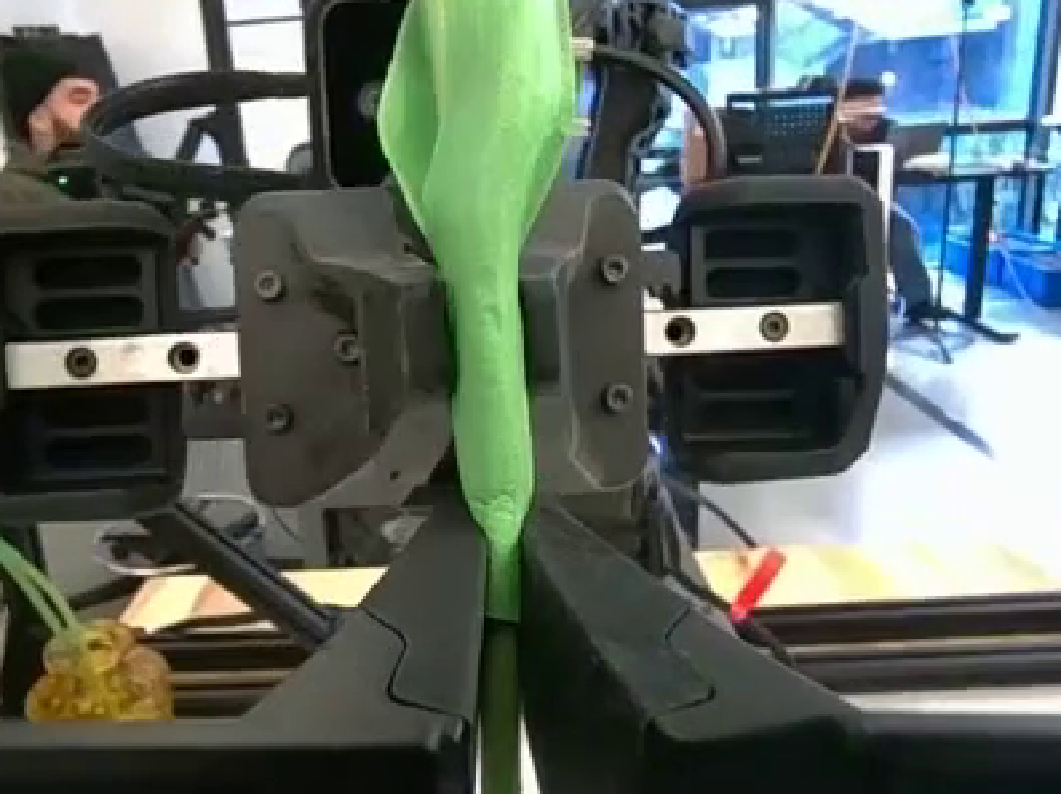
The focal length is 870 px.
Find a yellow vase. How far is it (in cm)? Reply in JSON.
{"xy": [102, 683], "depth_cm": 44.8}
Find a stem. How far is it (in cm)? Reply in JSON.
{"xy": [501, 688], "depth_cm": 9.4}
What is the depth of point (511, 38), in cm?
10.0
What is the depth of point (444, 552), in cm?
8.7
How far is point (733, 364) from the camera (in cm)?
18.0
